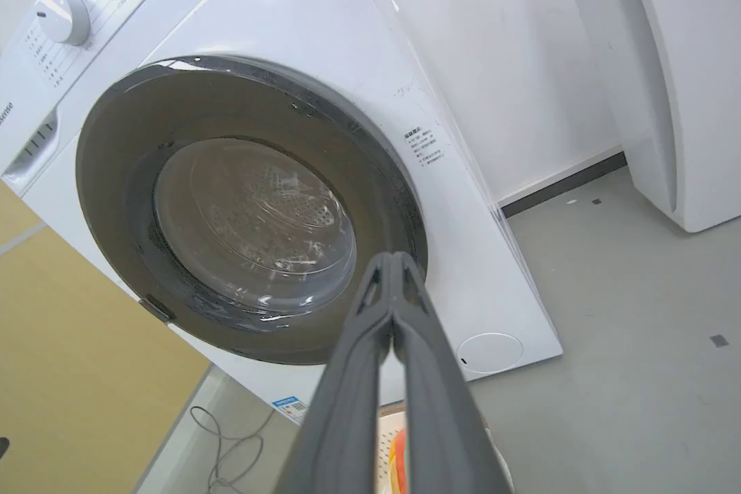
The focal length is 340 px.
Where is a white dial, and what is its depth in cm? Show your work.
Pixel: (62, 20)
Opposite edges: (38, 22), (90, 22)
Size in the image = 90 - 38 = 52 px
Real size ≈ 5.9 cm
Depth = focal length × real size / size in the image = 340 × 5.9 / 52 = 38.6 cm
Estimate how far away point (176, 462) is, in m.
1.041
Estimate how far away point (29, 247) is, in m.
0.905
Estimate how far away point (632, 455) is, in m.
0.449
